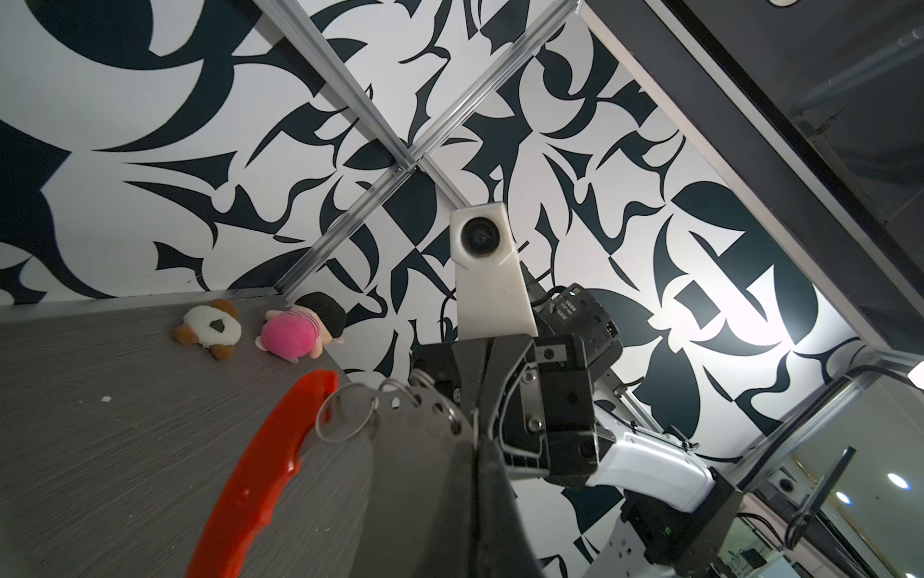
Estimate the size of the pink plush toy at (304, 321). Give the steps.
Actual size: about 15.4 cm
Edge pixels: (288, 360), (317, 293)
Apparent size = sqrt((317 - 288)^2 + (360 - 293)^2) = 73 px
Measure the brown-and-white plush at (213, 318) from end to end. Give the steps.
Actual size: about 8.6 cm
Edge pixels: (201, 346), (222, 299)
Apparent size = sqrt((222 - 201)^2 + (346 - 299)^2) = 51 px
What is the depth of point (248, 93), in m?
0.385
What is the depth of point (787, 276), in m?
0.742
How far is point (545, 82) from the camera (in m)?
0.776
